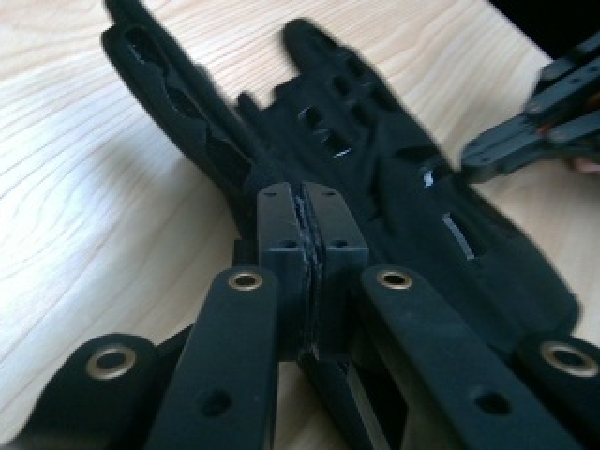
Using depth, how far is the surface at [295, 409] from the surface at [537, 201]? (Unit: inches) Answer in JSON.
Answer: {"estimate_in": 8.6}
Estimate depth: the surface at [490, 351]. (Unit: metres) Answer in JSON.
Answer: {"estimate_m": 0.060}
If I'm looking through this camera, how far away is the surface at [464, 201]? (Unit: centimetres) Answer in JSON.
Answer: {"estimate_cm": 23.3}
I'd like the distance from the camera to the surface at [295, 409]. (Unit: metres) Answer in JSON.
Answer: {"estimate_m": 0.149}
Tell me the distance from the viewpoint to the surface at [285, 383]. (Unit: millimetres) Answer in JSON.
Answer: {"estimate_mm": 153}
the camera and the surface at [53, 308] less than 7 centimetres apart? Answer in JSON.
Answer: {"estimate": false}
